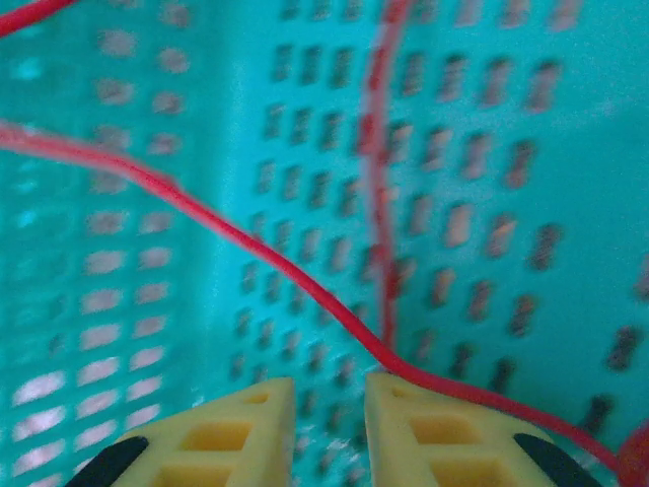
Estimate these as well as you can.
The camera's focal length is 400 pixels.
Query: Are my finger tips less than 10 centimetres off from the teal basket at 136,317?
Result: Yes.
